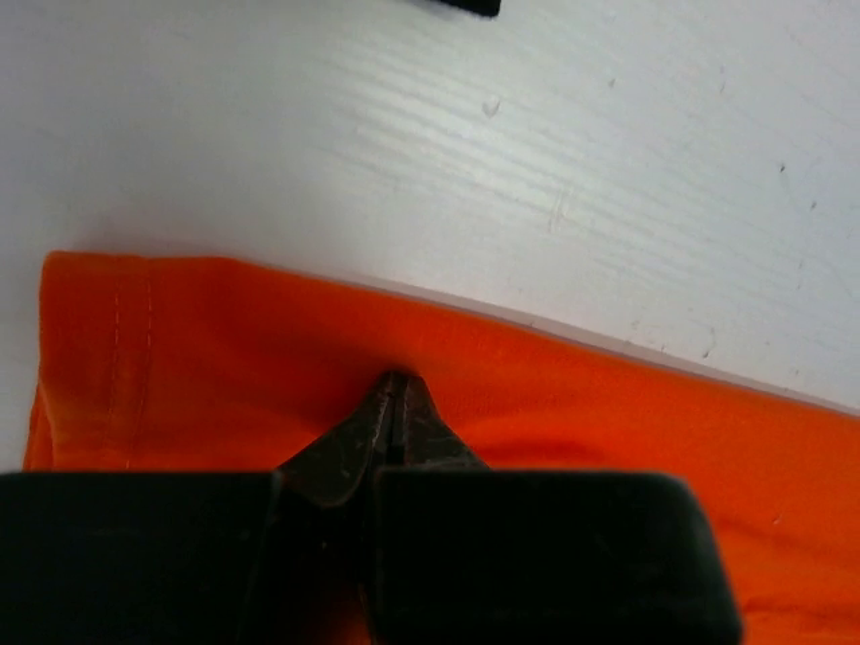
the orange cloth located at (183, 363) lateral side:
left
